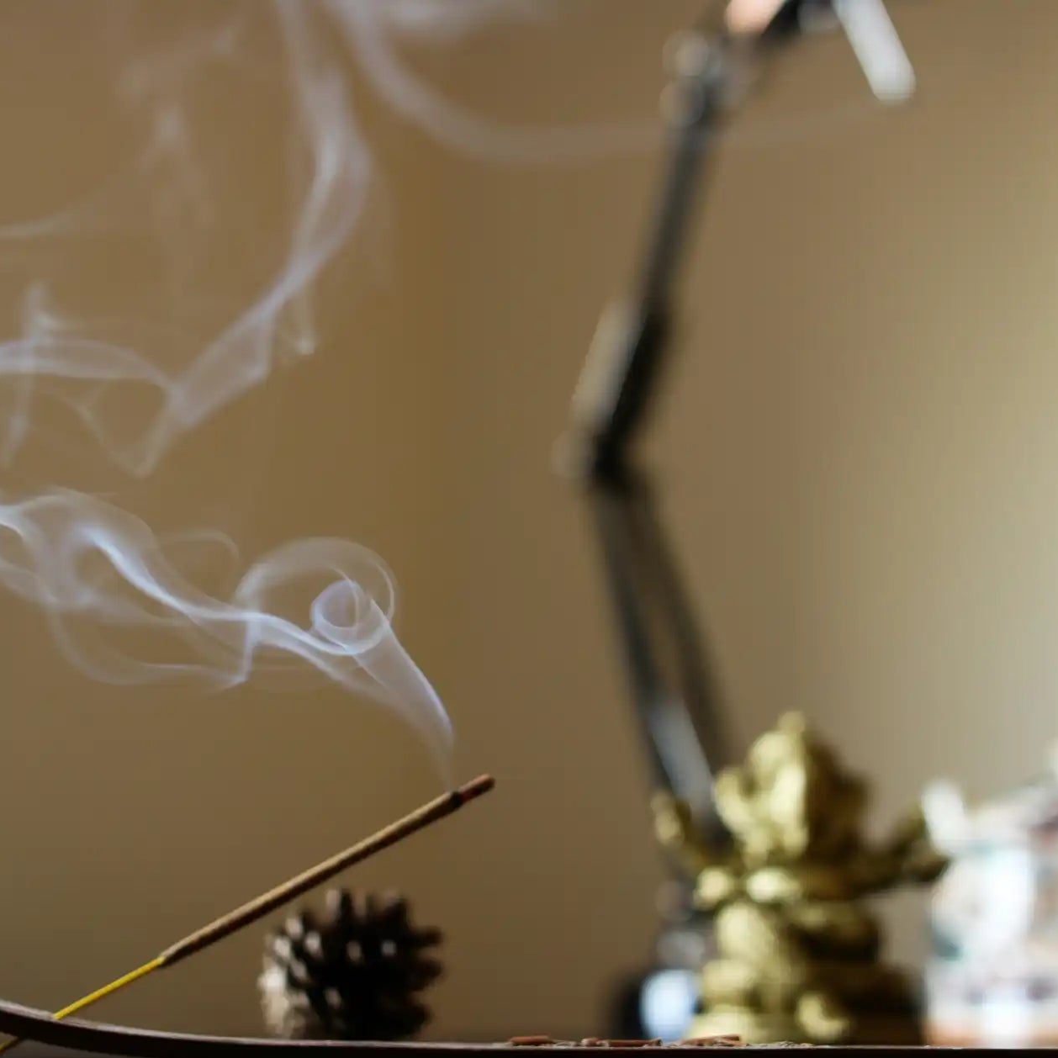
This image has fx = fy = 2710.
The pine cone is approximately 4.1 cm in width.
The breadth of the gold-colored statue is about 6.0 cm.
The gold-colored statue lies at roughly 67.0 cm from the camera.
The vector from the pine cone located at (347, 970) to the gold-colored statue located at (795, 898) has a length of 13.1 cm.
